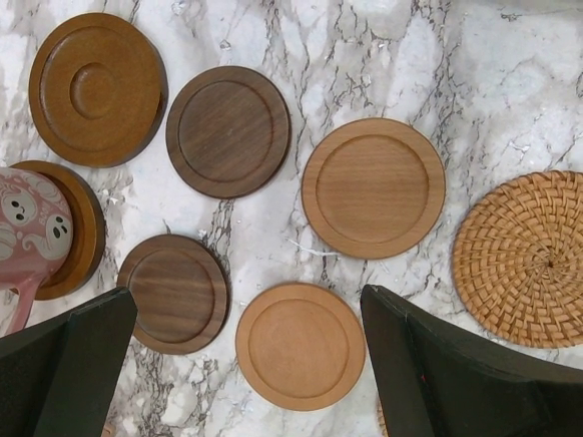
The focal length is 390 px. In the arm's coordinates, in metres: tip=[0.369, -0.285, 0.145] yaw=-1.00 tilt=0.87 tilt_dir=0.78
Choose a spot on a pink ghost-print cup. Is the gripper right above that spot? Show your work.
Pink ghost-print cup: at (7, 223)
Spot straight below the gripper: (298, 267)
Gap right in the picture: about -0.164 m
Gap up in the picture: about 0.032 m
Picture right, in the arm's axes = (cos(yaw), sin(yaw)) = (cos(-1.00), sin(-1.00)) = (0.540, -0.841)
Picture up, in the arm's axes = (-sin(yaw), cos(yaw)) = (0.841, 0.540)
Move = gap right * picture right + gap up * picture up = -0.164 * (0.540, -0.841) + 0.032 * (0.841, 0.540) = (-0.062, 0.155) m
New position = tip + move = (0.369, -0.285) + (-0.062, 0.155) = (0.307, -0.130) m
Distance to move = sqrt((-0.062)^2 + 0.155^2) = 0.167 m
Lined up (within 0.02 m)? 0.167 >= 0.02, so no
